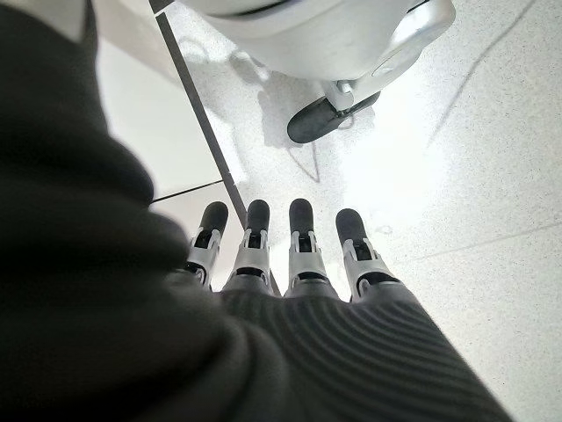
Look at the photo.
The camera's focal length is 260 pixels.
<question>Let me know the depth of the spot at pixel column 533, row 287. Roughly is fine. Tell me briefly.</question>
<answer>Depth: 49cm.</answer>
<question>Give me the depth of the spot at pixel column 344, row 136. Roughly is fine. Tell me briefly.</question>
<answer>Somewhere near 52cm.</answer>
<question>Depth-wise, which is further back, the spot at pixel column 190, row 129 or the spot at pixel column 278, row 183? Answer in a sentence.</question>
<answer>The farther one is the spot at pixel column 278, row 183.</answer>
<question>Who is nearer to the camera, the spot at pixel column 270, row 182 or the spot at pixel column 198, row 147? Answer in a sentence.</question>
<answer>That would be the spot at pixel column 198, row 147.</answer>
